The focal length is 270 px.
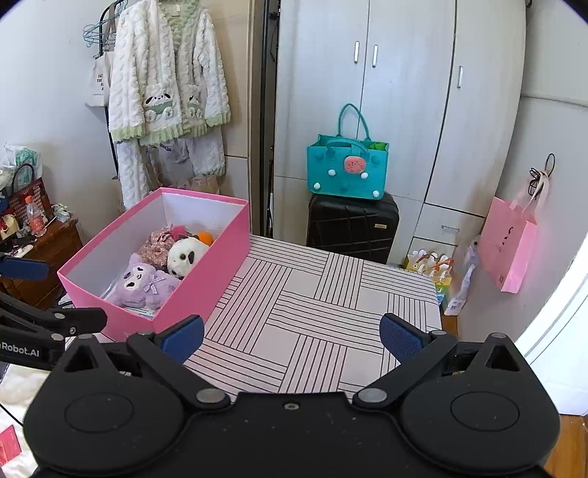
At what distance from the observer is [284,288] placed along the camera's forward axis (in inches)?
18.27

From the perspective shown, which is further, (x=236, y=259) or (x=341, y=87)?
(x=341, y=87)

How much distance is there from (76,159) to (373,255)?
5.210 feet

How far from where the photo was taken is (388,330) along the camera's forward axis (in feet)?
0.398

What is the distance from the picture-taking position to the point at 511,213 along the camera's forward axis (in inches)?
29.49

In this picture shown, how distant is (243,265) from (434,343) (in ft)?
1.457

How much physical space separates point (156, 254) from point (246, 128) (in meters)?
1.019

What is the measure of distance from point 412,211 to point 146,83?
123.8 centimetres

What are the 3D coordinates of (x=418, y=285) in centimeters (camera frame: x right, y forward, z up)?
(24.6, 48.7, -5.7)

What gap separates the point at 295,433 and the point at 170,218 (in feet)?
1.870

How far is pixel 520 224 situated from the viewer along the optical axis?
0.661m

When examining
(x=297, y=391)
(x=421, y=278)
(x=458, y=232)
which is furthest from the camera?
(x=458, y=232)

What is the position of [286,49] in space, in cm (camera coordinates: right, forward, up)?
(-2.0, 87.6, 83.4)

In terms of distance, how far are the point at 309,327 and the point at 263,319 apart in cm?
7.1

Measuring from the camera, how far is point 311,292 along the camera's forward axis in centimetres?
45.9

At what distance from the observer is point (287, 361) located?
352mm

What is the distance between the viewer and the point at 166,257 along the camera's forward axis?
0.427 m

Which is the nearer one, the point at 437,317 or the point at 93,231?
the point at 437,317

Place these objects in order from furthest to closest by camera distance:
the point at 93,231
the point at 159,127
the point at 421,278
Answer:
the point at 93,231 > the point at 159,127 > the point at 421,278

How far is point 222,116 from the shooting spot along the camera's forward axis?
42.31 inches

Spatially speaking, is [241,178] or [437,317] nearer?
[437,317]

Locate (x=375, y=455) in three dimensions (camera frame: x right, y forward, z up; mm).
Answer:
(15, 37, -35)

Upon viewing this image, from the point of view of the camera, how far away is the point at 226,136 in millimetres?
1276
